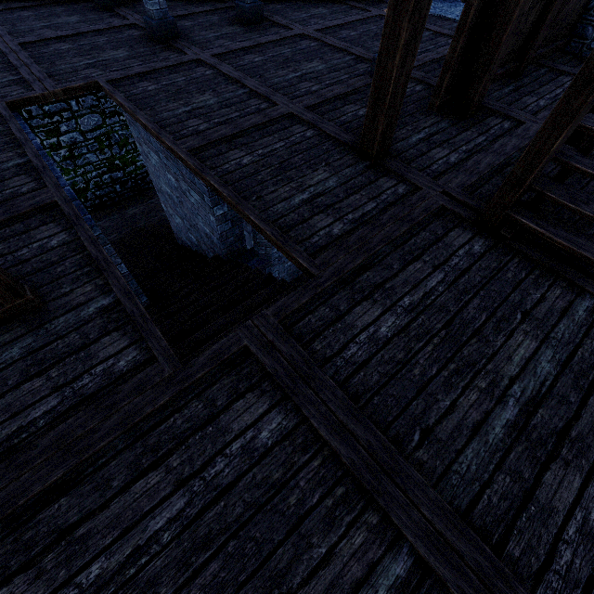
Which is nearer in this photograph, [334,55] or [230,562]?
[230,562]

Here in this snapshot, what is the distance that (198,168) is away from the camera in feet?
13.2

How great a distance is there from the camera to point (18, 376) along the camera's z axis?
240 centimetres

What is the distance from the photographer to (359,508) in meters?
1.96

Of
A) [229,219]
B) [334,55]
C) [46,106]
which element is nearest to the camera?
[229,219]

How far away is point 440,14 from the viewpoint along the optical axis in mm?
8648

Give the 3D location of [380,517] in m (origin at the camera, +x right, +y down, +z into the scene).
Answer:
(0.54, 1.44, 1.94)

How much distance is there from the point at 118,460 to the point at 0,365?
137 cm

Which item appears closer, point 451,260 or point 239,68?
point 451,260

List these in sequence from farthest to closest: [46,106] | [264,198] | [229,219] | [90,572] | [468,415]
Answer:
[46,106] → [229,219] → [264,198] → [468,415] → [90,572]

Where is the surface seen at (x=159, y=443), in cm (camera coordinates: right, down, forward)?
(-100, 106, 215)

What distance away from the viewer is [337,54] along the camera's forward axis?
670 cm

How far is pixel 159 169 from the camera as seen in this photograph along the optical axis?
5.80 meters

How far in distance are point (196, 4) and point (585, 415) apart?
12.6 metres

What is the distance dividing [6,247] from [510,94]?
8.38 m

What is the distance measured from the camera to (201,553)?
5.95 ft

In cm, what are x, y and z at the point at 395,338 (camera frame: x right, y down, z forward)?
(89, 37, 268)

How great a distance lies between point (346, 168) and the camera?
13.7 ft

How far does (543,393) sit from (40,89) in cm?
838

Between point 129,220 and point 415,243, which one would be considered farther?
point 129,220

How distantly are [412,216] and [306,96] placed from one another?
135 inches

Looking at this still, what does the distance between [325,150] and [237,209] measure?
1.75m

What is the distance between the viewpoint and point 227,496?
6.50 ft
